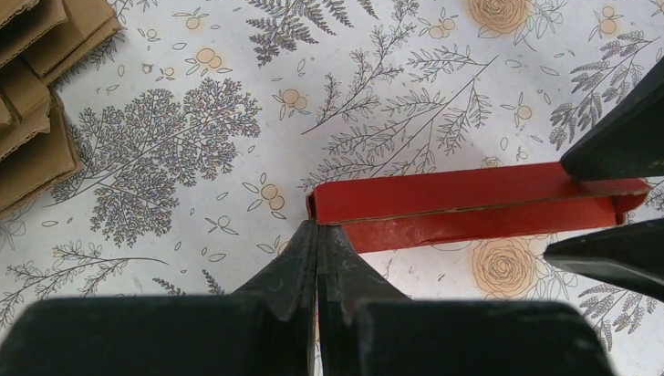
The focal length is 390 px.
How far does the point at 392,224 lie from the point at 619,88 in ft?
0.706

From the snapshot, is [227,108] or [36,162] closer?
[36,162]

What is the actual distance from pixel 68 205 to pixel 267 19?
165 millimetres

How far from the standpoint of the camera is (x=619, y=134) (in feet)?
0.381

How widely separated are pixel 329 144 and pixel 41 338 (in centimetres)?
21.4

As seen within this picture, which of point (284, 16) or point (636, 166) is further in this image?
point (284, 16)

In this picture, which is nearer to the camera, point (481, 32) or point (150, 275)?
point (150, 275)

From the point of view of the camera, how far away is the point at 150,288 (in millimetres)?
222

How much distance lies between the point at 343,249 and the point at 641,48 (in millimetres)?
280

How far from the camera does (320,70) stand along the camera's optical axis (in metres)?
0.247

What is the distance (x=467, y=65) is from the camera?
253 mm

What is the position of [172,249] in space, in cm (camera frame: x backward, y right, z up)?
(-22.6, -9.2, -3.5)

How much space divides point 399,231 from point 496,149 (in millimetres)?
130

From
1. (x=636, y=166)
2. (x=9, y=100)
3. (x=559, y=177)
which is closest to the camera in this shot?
(x=636, y=166)

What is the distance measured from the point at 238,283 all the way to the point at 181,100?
0.380 feet

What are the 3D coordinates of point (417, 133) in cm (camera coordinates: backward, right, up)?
(-24.4, 5.3, 3.4)

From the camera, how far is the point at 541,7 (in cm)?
26.2

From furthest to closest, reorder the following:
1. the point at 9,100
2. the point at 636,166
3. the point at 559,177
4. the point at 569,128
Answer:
the point at 569,128 > the point at 9,100 > the point at 559,177 > the point at 636,166

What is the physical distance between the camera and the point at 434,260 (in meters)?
0.234

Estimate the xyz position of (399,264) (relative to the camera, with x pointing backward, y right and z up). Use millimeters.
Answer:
(-232, 40, -45)

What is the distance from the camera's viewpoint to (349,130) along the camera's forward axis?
0.242 meters

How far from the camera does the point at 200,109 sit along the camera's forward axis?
0.783 feet

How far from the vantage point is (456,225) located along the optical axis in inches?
5.97
